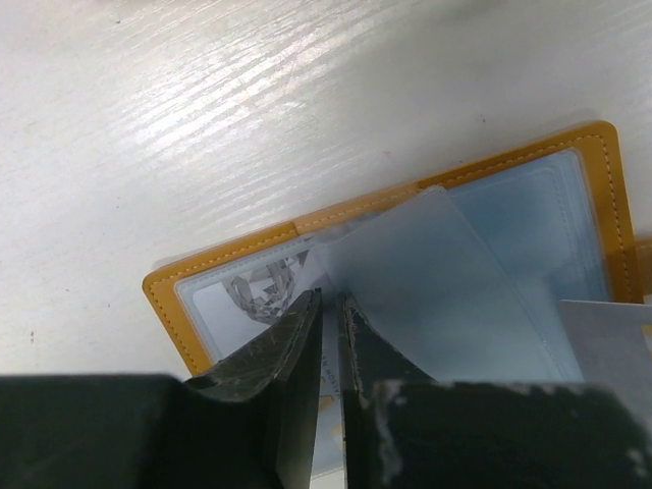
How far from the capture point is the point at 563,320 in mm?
133

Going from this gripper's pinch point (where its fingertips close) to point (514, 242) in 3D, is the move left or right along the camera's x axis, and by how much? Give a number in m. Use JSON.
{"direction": "right", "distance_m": 0.058}

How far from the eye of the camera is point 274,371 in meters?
0.080

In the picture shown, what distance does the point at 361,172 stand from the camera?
0.465 feet

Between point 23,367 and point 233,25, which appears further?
point 23,367

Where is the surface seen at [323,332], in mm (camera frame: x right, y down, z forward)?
(-1, 30, 153)

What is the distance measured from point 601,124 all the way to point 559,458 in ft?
0.430

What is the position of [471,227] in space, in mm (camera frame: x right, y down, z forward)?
(46, -5, 137)

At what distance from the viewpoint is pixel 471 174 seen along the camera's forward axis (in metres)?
0.137

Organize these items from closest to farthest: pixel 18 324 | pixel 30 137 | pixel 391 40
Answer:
pixel 391 40 → pixel 30 137 → pixel 18 324

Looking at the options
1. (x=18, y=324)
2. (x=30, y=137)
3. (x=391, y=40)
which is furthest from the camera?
(x=18, y=324)

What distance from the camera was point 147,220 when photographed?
15.4cm

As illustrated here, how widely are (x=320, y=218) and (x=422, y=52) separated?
0.195ft

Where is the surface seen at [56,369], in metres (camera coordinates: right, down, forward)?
(-0.108, 0.050, 0.180)

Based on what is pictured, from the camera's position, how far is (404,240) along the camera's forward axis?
0.139 m

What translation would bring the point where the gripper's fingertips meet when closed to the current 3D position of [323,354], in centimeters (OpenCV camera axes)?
(-0.3, 2.1, 0.8)

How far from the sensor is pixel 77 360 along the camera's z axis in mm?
178

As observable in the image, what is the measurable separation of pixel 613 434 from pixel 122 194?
154mm

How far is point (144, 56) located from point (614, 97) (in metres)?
0.142

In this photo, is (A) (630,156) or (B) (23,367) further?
(B) (23,367)

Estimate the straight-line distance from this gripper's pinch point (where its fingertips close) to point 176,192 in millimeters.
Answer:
63

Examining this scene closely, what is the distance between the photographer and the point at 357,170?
0.142m

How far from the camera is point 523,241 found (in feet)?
0.452

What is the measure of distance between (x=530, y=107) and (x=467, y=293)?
6.0 centimetres

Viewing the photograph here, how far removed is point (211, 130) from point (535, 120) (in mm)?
100

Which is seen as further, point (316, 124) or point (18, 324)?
point (18, 324)

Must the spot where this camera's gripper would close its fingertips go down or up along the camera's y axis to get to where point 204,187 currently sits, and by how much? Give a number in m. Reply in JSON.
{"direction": "up", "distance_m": 0.037}
